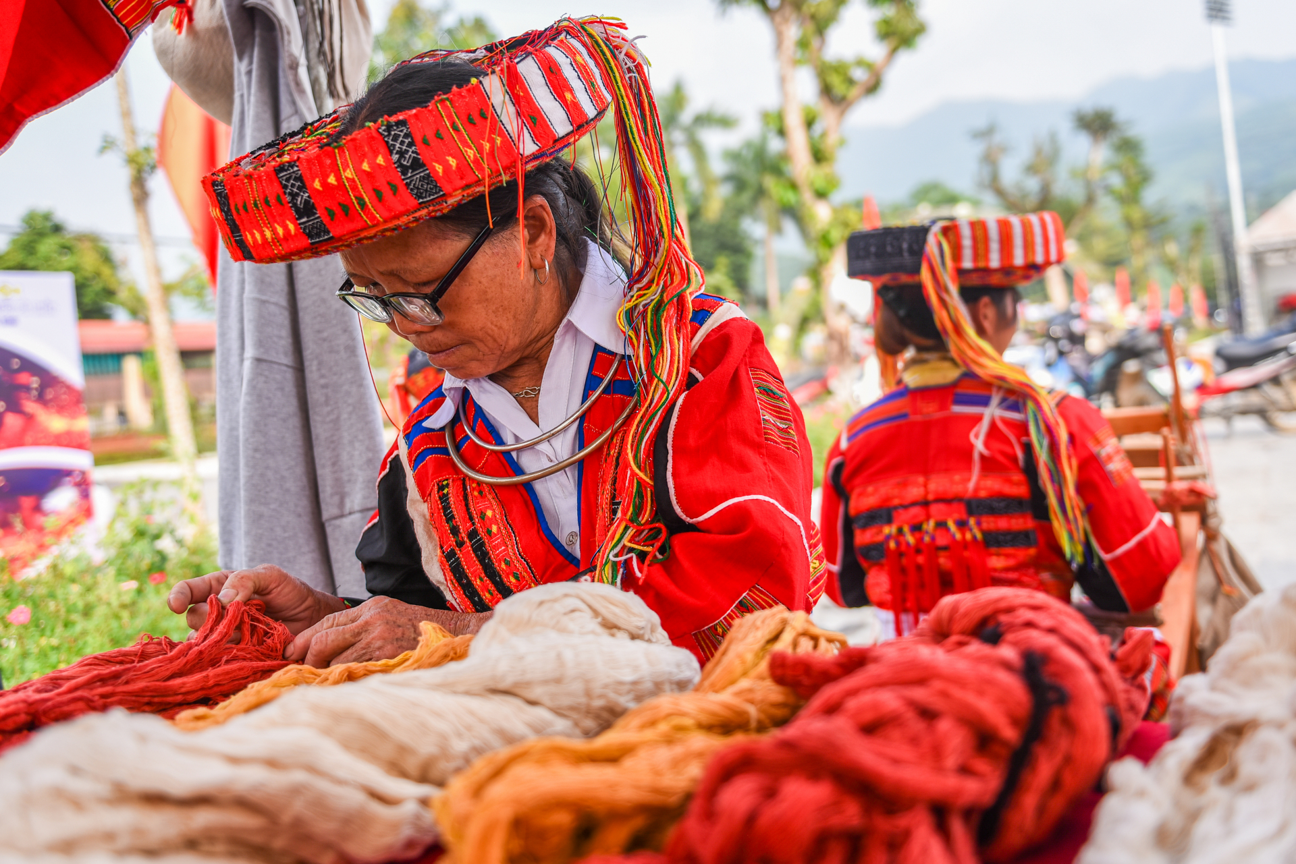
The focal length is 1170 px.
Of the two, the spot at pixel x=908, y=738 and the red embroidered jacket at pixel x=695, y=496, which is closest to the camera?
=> the spot at pixel x=908, y=738
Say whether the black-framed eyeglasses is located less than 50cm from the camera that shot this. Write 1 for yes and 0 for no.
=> 0
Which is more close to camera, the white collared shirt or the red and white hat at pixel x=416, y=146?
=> the red and white hat
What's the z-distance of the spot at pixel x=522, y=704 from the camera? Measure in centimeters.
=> 62.2cm
